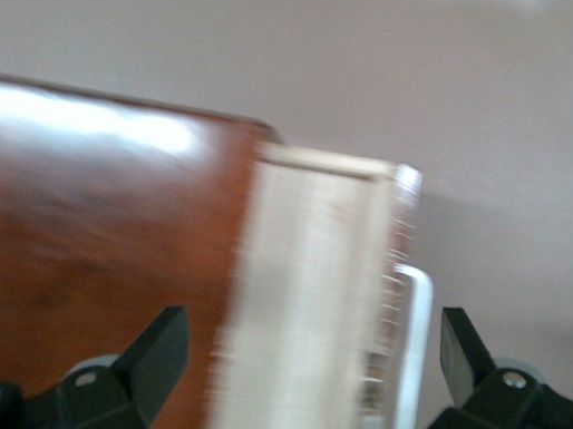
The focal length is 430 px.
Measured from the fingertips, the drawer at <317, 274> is 21.4 centimeters away.
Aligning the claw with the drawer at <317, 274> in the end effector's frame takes 1.1 centimeters to the left and 5.0 centimeters down.
